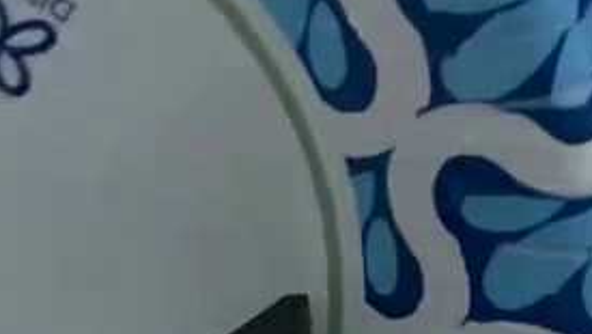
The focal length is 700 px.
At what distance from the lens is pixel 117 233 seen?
0.102m

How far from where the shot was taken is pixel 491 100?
7.6 cm

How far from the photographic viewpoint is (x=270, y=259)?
9.7 centimetres

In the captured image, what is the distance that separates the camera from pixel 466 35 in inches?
2.96

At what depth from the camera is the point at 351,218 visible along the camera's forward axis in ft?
0.296

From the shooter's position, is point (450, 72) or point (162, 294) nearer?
point (450, 72)

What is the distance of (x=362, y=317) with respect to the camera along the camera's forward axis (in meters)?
0.092

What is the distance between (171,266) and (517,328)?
0.049m

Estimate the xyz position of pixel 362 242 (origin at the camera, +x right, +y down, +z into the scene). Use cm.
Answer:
(0.9, 1.0, 9.0)

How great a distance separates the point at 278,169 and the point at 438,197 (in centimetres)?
2.3

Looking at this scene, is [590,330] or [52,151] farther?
[52,151]

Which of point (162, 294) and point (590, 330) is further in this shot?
point (162, 294)

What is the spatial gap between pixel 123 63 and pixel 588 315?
6.7 cm

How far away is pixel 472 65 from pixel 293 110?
25 millimetres

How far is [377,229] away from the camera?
88mm

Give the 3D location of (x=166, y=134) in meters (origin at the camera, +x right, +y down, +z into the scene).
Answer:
(-0.017, -0.004, 0.098)

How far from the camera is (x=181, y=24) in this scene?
0.309 feet

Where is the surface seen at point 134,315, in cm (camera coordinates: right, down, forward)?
(-2.3, 2.1, 10.3)

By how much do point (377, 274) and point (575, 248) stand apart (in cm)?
2.6

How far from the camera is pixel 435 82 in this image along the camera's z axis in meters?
0.079
